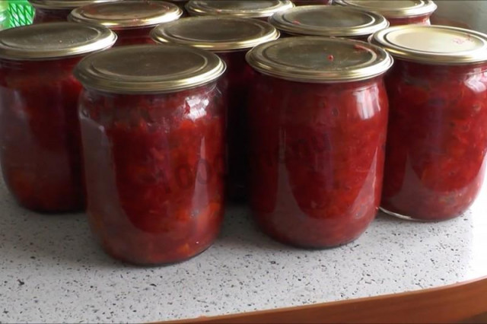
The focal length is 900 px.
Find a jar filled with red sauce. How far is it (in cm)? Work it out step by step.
Location: (154, 150)
Edges: (149, 46), (158, 263)
Apparent size = √((158 - 149)² + (263 - 46)²) = 217 px
Real size ≈ 12.9 cm
Depth = focal length · real size / apparent size = 900 · 12.9 / 217 = 53.5 cm
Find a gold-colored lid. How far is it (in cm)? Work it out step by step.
Location: (148, 68)
Edges: (75, 71), (224, 65)
Apparent size = √((224 - 75)² + (71 - 65)²) = 149 px
Real size ≈ 8.8 cm
Depth = focal length · real size / apparent size = 900 · 8.8 / 149 = 53.2 cm
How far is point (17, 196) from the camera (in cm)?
61.1
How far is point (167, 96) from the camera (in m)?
0.515
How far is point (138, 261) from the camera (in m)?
0.551
